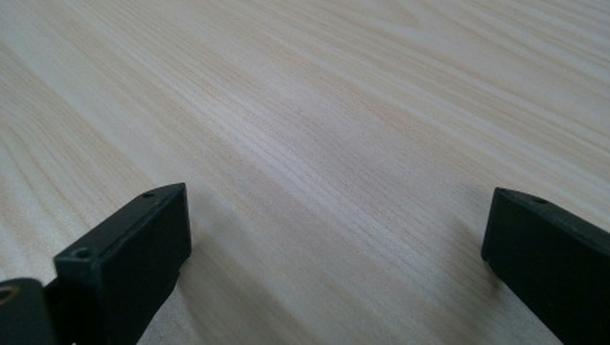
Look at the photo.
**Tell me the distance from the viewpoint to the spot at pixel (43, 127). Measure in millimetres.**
122 millimeters

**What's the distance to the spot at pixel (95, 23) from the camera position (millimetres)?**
151 millimeters

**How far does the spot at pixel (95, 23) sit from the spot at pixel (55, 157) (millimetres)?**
77 millimeters

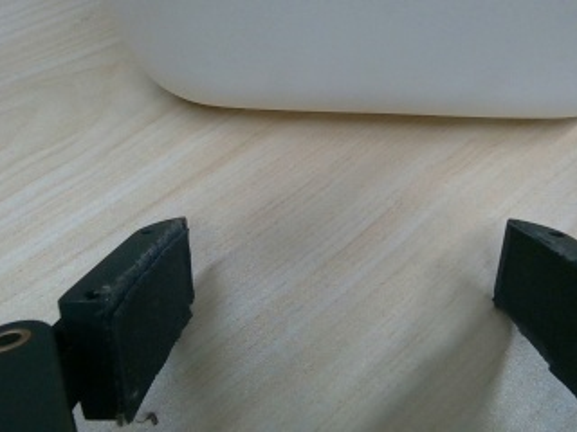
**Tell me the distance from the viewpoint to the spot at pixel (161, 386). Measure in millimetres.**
98 millimeters

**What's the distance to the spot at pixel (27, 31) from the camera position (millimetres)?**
204 millimeters

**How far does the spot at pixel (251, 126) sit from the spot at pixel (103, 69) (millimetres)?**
81 millimeters

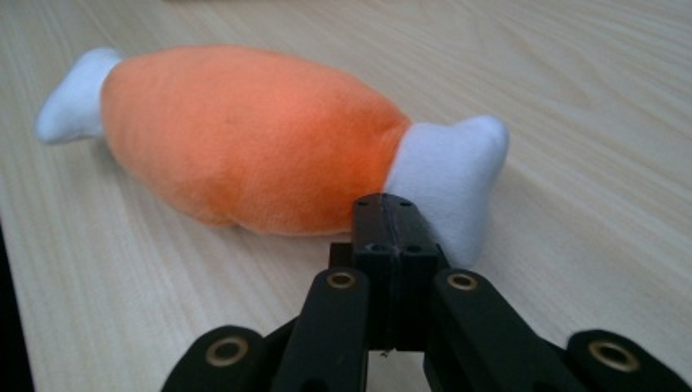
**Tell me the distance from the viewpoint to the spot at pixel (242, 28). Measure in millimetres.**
221 millimeters

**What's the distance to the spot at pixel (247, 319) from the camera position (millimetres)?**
125 millimeters

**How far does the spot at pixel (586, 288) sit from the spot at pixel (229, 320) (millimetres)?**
123 millimeters

